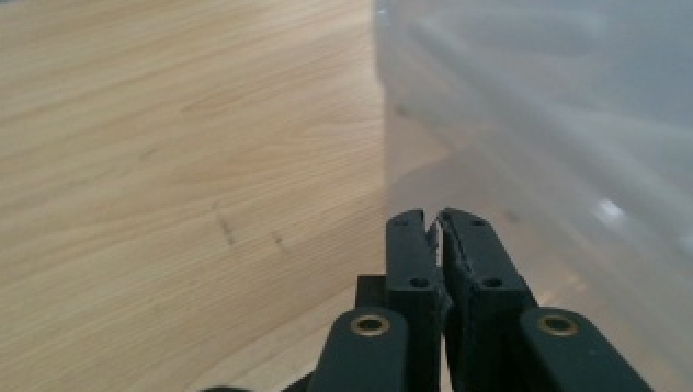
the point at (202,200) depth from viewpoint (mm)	263
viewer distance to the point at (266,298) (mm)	224
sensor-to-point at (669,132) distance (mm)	280
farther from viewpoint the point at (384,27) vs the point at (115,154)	point at (384,27)
